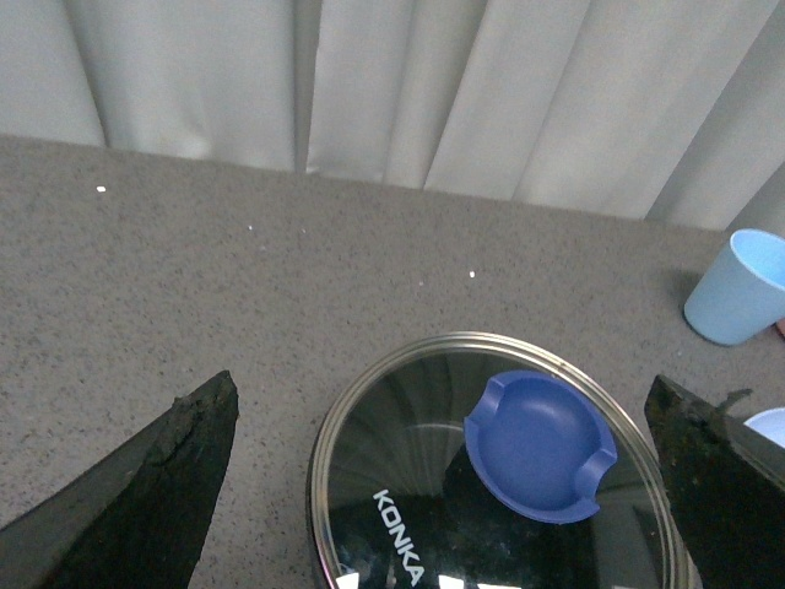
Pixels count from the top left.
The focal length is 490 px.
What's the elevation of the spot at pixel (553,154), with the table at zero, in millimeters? Roughly 61 millimeters
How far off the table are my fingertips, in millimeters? Roughly 210 millimeters
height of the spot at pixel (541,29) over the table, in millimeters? Roughly 177 millimeters
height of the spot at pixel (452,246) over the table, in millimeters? Roughly 0 millimeters
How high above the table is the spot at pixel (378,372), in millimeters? Roughly 90 millimeters
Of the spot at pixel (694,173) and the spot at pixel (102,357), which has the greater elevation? The spot at pixel (694,173)
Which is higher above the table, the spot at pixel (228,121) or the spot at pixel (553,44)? The spot at pixel (553,44)
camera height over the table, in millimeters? Roughly 295 millimeters
